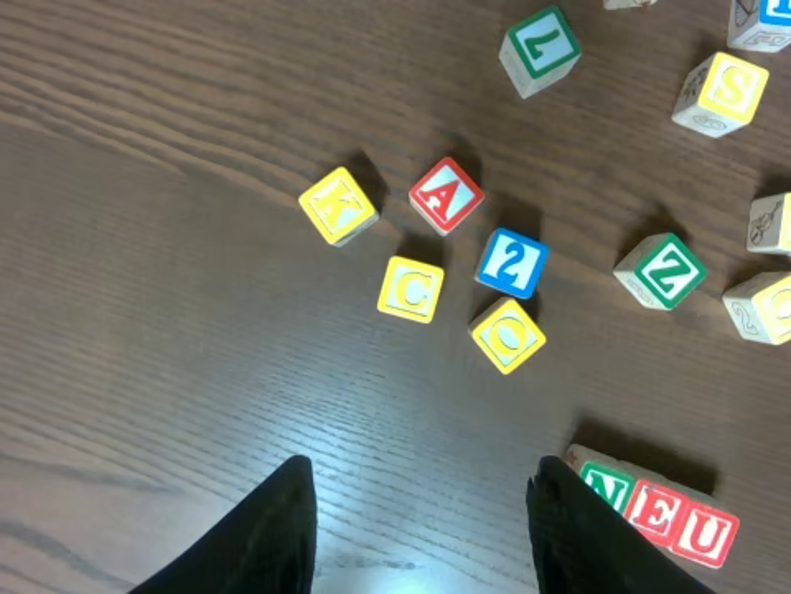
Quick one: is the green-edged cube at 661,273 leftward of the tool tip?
no
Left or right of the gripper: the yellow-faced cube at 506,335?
right
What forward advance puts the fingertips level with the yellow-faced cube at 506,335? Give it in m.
0.173 meters
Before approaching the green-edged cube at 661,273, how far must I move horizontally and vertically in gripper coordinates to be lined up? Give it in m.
0.128 meters right, 0.039 meters down
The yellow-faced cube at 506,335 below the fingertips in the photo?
no
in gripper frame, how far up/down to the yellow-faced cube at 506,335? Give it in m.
0.070 meters down
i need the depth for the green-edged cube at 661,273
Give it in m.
0.279 meters
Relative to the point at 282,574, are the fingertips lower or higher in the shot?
higher
